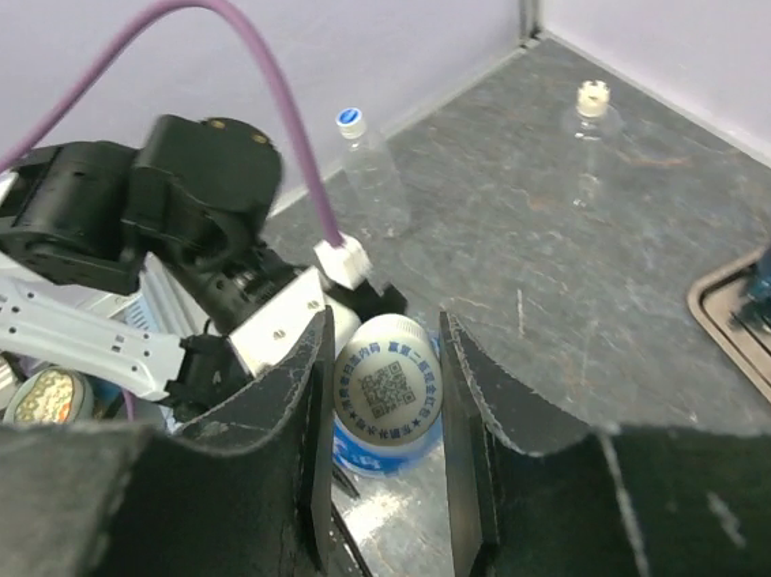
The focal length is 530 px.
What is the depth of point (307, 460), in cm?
8.1
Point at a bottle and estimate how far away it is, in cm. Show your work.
Pixel: (369, 168)
Opposite edges: (349, 180), (394, 164)
Size in pixels = sqrt((394 - 349)^2 + (180 - 164)^2) = 48 px
True size: about 6.1 cm
Distance = focal length * true size / size in pixels = 530 * 6.1 / 48 = 67.4 cm
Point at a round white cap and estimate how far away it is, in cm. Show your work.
Pixel: (594, 94)
Opposite edges: (593, 82), (593, 116)
Size in pixels = 116 - 82 = 34 px
True size: about 3.7 cm
Distance = focal length * true size / size in pixels = 530 * 3.7 / 34 = 57.7 cm
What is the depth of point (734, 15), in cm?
65.7
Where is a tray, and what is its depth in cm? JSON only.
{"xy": [763, 338], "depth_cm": 59.0}
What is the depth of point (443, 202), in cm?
79.4
